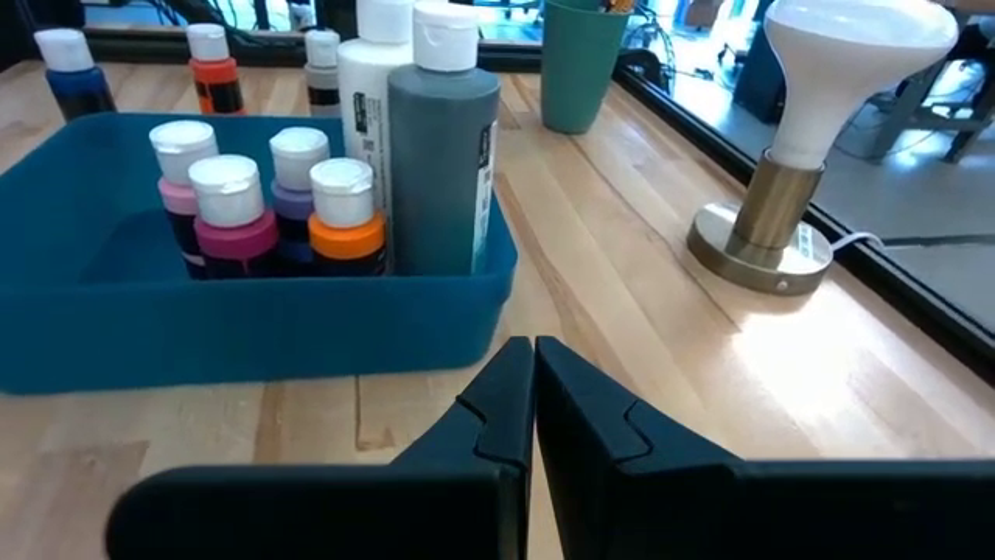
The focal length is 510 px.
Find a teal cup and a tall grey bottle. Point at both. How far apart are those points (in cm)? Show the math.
Teal cup: at (582, 30), depth ≈ 47.4 cm
Tall grey bottle: at (443, 94), depth ≈ 20.3 cm
Gap across the image ≈ 18.9 cm
Depth gap = 47.4 - 20.3 = 27.1 cm
Straight-line distance = sqrt(gap across the image^2 + depth gap^2) = sqrt(18.9^2 + 27.1^2) = 33.0 cm
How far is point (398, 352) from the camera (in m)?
0.250
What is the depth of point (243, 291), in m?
0.207
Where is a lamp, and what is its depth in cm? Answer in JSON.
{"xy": [851, 44], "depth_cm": 25.5}
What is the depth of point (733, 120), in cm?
339.1
